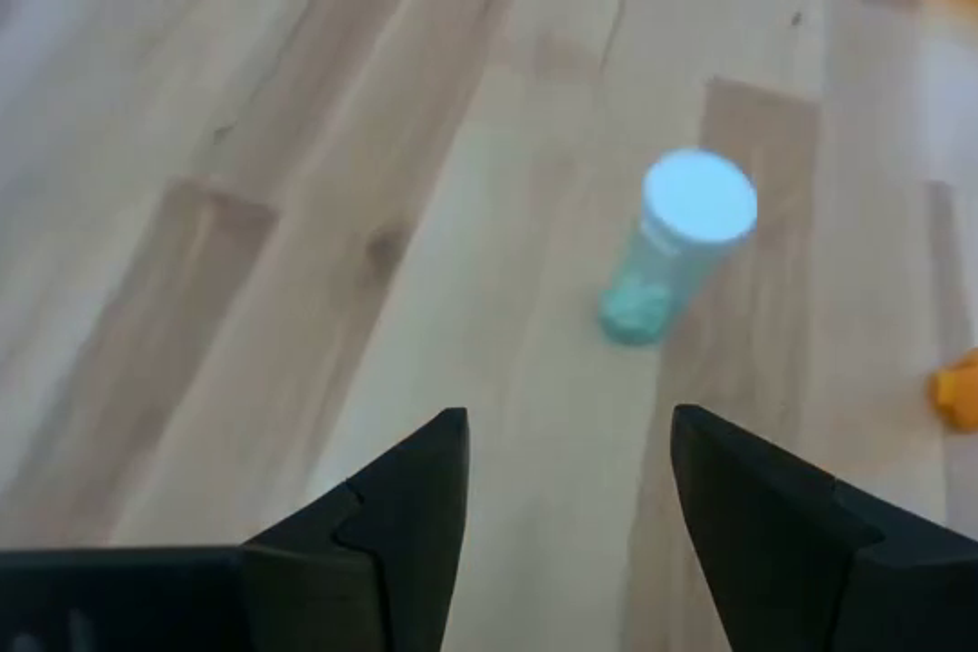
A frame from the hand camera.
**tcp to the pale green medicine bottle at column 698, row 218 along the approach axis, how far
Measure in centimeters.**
about 3.4 cm

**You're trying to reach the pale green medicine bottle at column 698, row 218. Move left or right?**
right

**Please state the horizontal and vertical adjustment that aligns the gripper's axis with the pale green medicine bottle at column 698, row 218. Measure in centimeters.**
right 3.0 cm and up 3.5 cm

